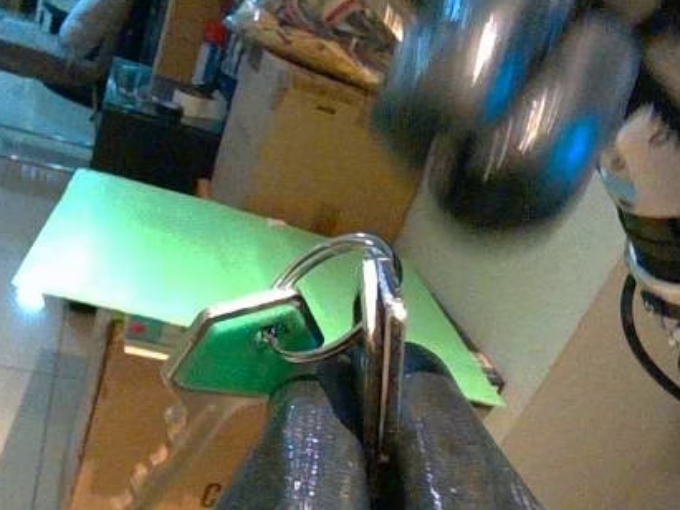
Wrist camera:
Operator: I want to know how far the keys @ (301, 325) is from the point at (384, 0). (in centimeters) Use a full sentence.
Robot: The estimated distance from the point at (384, 0) to the keys @ (301, 325) is 8.3 centimeters.
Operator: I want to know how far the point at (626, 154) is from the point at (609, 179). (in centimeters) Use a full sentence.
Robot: The estimated distance from the point at (609, 179) to the point at (626, 154) is 1.7 centimeters.
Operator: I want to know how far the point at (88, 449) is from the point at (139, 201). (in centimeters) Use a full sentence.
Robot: The estimated distance from the point at (139, 201) to the point at (88, 449) is 36.2 centimeters.
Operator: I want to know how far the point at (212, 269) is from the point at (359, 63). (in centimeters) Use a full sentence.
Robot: The estimated distance from the point at (359, 63) to the point at (212, 269) is 47.3 centimeters.
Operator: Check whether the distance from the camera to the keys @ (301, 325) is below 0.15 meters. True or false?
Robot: True.
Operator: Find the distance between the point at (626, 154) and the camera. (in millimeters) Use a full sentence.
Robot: The camera is separated from the point at (626, 154) by 256 millimeters.
